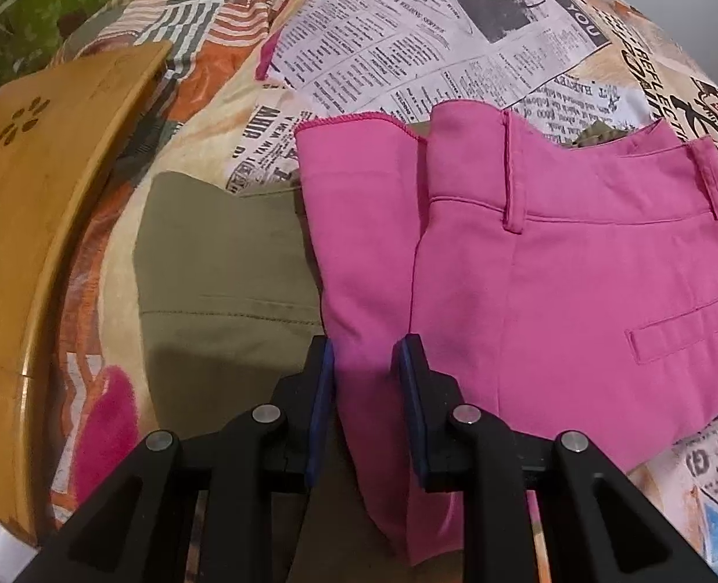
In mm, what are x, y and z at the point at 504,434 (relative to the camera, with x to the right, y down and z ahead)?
(31, 32, 69)

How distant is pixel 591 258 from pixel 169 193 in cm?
17.6

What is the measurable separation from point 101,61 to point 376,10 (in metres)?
0.323

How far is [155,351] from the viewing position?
0.102 metres

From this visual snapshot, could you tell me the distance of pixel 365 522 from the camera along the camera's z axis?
0.339ft

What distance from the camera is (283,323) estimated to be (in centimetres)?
12.1

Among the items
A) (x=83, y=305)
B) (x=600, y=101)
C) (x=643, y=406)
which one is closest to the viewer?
(x=643, y=406)

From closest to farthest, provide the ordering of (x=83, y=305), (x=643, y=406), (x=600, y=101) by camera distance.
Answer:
(x=643, y=406) < (x=83, y=305) < (x=600, y=101)

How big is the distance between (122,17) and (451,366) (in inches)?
26.57

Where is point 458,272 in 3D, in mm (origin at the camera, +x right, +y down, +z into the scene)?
(33, -6, 115)

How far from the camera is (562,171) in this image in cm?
12.8

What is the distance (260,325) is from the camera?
11.7 centimetres

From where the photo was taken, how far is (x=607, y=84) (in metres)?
0.225

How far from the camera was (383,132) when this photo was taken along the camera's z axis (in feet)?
0.424

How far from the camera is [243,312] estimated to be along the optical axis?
0.383 feet

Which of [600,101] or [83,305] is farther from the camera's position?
[600,101]

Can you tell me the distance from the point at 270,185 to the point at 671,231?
216 mm

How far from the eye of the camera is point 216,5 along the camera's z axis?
0.390 m

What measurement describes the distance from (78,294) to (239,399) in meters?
0.178

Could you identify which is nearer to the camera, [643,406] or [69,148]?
[643,406]

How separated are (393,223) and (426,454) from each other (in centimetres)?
7.9

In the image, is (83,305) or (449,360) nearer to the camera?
(449,360)

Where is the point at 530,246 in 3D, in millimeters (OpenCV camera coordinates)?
(63, -16, 120)
